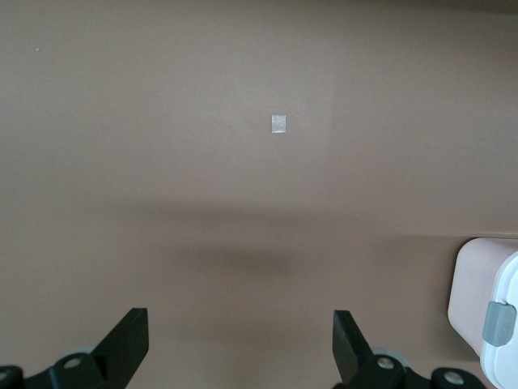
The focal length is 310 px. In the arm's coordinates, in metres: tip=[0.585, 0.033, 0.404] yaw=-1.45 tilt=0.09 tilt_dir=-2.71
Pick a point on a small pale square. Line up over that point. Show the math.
Small pale square: at (278, 123)
Where the gripper would land: (249, 193)
Offset right in the picture ~ 0.053 m
Offset up in the picture ~ 0.121 m
Picture right, in the arm's axes = (cos(yaw), sin(yaw)) = (cos(-1.45), sin(-1.45)) = (0.121, -0.993)
Picture up, in the arm's axes = (-sin(yaw), cos(yaw)) = (0.993, 0.121)
Move = offset right * picture right + offset up * picture up = 0.053 * (0.121, -0.993) + 0.121 * (0.993, 0.121) = (0.127, -0.038) m
Target = tip + move = (0.585, 0.033) + (0.127, -0.038) = (0.712, -0.005) m
Distance to move = sqrt(0.127**2 + (-0.038)**2) = 0.133 m
Already lined up (within 0.02 m)? 0.133 >= 0.02, so no
